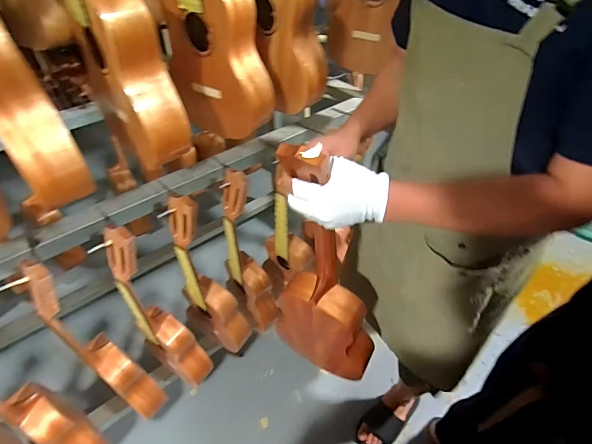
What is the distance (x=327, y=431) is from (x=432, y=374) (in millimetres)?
507

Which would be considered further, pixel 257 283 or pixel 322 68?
pixel 257 283

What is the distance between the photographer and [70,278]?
162.2 centimetres

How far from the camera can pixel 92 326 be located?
1459mm

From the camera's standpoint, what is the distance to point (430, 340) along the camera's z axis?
74.5cm

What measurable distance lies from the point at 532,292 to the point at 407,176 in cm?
132.8

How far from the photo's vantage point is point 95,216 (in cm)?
79.1

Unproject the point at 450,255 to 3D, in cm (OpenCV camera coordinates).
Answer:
(27.7, 6.0, 64.4)

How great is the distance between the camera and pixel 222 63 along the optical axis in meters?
0.594

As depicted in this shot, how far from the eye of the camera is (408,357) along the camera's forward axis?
2.814 ft

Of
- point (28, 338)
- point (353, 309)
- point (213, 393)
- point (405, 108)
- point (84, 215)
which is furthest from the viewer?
point (28, 338)

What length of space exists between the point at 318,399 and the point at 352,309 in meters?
0.682

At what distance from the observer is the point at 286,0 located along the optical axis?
60.6cm

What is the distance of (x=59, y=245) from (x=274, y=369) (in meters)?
0.862

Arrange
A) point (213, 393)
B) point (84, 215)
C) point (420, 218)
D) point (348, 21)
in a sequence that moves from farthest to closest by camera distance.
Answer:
point (213, 393) > point (348, 21) > point (84, 215) > point (420, 218)

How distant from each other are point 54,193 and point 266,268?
83.2 centimetres

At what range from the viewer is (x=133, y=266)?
70.2 cm

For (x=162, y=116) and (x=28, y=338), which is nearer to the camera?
(x=162, y=116)

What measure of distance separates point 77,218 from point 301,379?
2.938ft

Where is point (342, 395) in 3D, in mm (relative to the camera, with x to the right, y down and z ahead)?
(157, 584, 1213)

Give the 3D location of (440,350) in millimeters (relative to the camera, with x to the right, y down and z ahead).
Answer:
(297, 264, 745)

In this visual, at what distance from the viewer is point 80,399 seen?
130.2 centimetres

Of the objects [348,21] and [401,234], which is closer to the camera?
[401,234]
